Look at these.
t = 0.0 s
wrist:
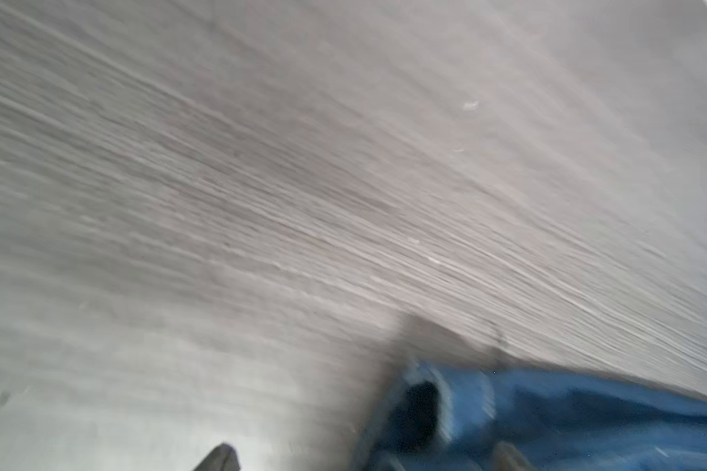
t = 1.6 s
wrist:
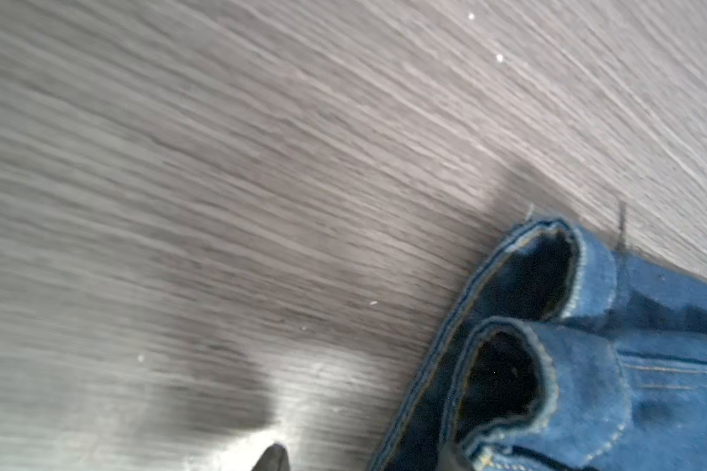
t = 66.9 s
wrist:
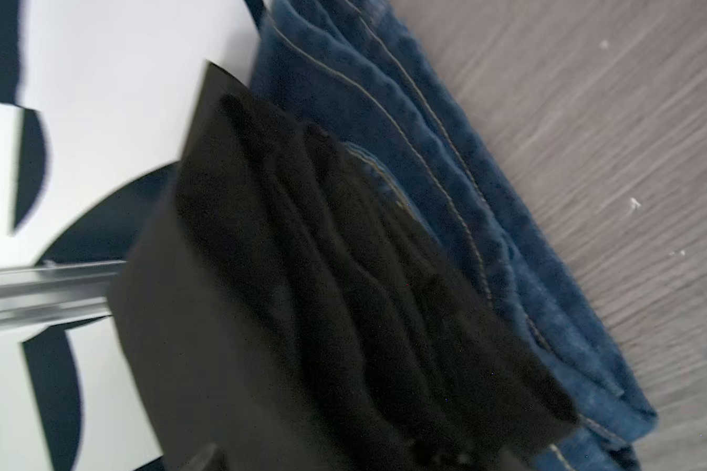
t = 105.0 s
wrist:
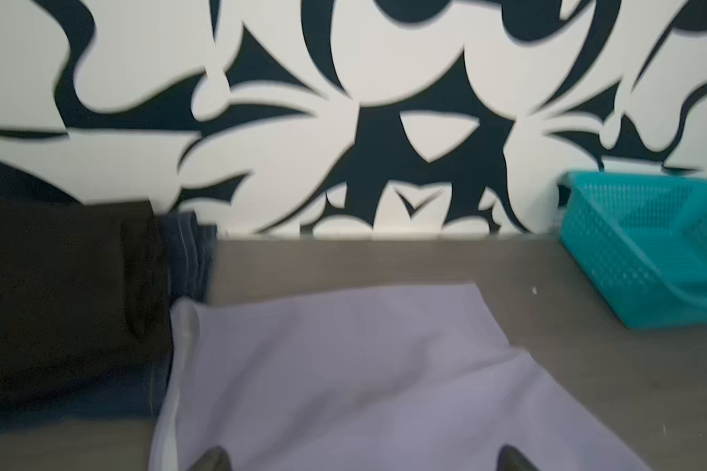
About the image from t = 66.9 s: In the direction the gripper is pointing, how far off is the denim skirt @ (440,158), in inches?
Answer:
3.5 inches
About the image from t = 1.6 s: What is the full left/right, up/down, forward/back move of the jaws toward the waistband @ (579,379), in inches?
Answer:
2.6 inches right, 0.6 inches up and 0.6 inches forward
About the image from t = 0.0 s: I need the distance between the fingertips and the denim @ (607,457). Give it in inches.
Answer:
7.6 inches
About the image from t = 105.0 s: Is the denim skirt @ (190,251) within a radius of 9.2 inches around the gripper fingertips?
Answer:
No
